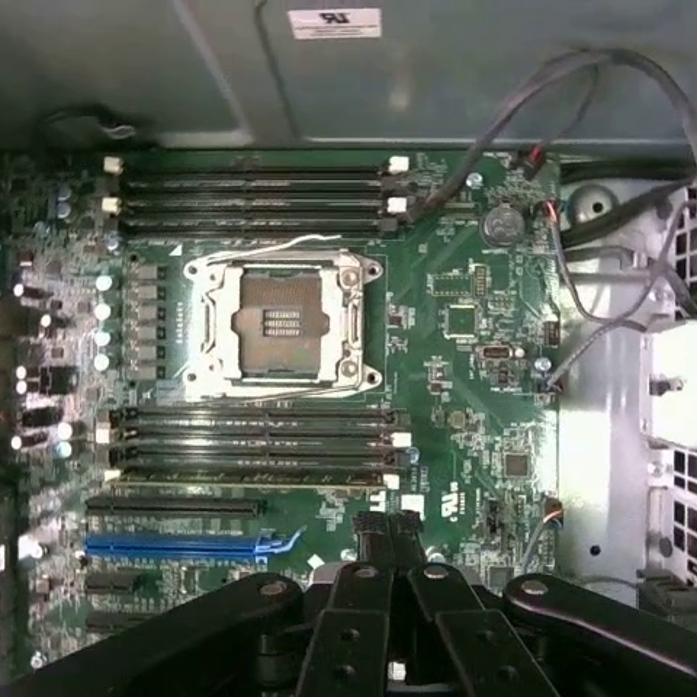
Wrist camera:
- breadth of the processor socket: 9.1 cm.
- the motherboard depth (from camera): 29.8 cm.
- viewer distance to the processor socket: 29.8 cm.
